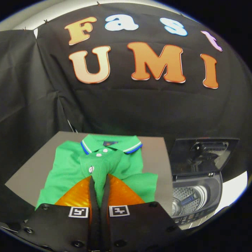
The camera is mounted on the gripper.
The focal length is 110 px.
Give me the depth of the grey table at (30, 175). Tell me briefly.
It's about 21.8 centimeters away.
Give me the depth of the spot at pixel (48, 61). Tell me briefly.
It's about 65.3 centimeters away.
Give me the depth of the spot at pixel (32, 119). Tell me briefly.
It's about 64.3 centimeters away.
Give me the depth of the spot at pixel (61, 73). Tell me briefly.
It's about 78.0 centimeters away.
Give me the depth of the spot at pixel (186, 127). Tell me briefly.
It's about 86.1 centimeters away.
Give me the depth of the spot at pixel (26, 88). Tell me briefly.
It's about 54.2 centimeters away.
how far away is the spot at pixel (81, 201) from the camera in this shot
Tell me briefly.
About 7.2 centimeters from the camera.
